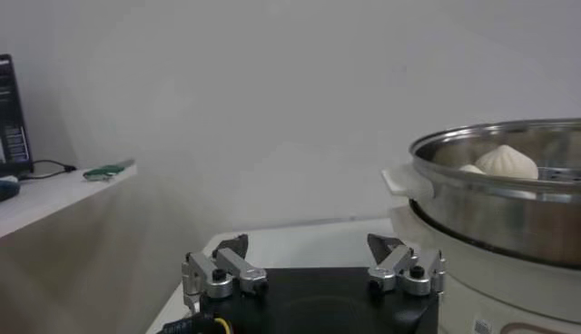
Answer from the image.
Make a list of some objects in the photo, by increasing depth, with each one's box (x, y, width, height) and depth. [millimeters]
metal steamer basket: [383, 119, 198, 151], 238 mm
white electric steamer pot: [383, 119, 198, 215], 256 mm
white steamed bun: [475, 145, 63, 35], 404 mm
black computer mouse: [0, 181, 20, 20], 475 mm
green object: [84, 159, 50, 23], 532 mm

